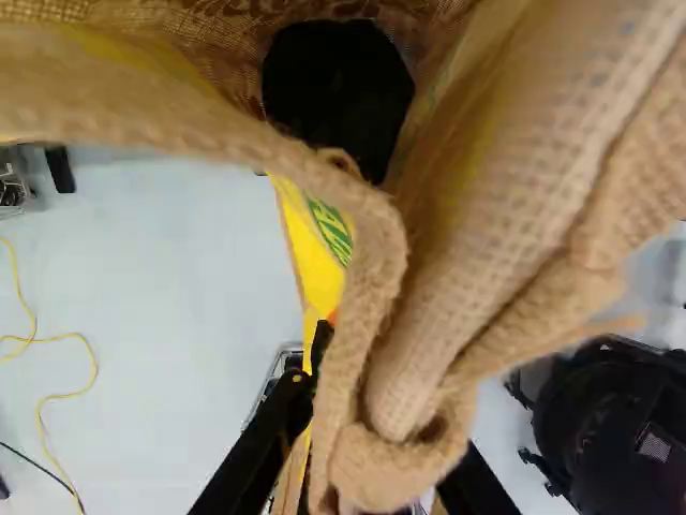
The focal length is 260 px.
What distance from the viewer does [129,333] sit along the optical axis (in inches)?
49.06

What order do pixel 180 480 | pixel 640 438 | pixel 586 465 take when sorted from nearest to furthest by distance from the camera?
1. pixel 640 438
2. pixel 586 465
3. pixel 180 480

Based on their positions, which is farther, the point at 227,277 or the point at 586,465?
the point at 227,277

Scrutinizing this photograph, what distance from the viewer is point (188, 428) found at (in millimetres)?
1364

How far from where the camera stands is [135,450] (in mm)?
1381

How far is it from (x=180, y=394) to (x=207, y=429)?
24.5cm

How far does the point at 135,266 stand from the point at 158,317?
10.17 inches

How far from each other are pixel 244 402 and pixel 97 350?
0.776 m

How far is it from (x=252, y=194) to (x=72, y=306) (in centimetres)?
103.7

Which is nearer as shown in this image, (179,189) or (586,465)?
(586,465)

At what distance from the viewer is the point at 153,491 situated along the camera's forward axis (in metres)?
1.439

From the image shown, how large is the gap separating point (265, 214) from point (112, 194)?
67.5 centimetres

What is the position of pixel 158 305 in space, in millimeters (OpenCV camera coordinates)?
(-931, 177, 1226)

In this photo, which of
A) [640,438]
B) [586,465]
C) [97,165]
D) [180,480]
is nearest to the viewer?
[640,438]

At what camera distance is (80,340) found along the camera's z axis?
124.1 centimetres

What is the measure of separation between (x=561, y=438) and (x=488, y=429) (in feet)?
2.739

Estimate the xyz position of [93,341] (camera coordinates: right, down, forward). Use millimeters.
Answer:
(-1280, 364, 1246)

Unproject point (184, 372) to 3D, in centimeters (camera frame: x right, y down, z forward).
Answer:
(-85.2, 53.2, 130.1)

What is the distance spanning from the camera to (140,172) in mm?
1107

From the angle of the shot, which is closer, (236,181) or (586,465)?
(586,465)

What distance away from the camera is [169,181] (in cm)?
112.0

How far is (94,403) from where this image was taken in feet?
4.316

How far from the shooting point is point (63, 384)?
1.285 m
